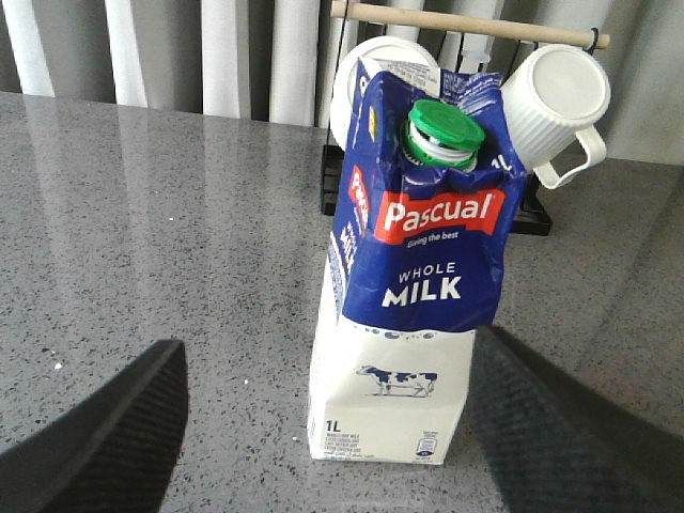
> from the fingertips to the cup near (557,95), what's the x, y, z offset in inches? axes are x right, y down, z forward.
6.7, -5.6, 11.9
